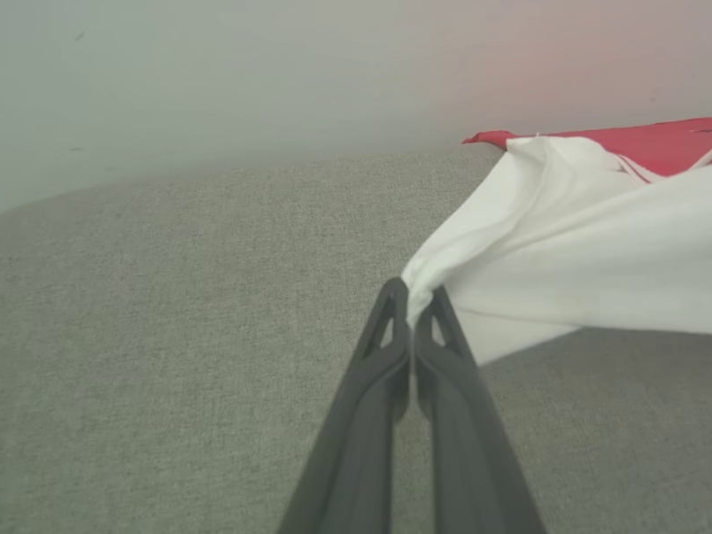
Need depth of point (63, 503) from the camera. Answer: 0.188 metres
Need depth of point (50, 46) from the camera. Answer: 0.394 metres
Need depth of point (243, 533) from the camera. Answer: 0.170 metres
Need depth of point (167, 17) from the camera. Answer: 0.378 metres
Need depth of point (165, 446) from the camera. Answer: 0.197 metres
